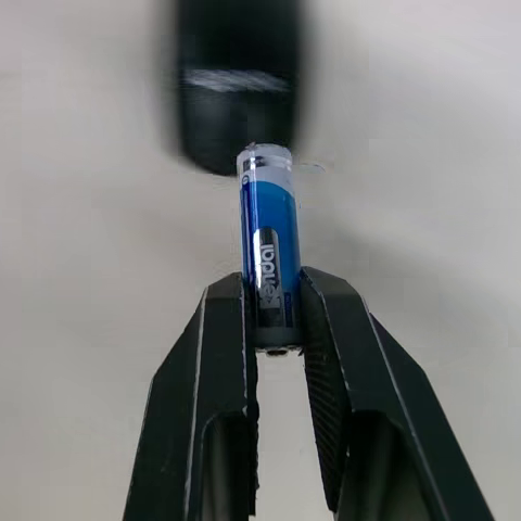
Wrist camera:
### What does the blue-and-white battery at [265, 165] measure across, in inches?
0.5

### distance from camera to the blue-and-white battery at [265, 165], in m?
0.102

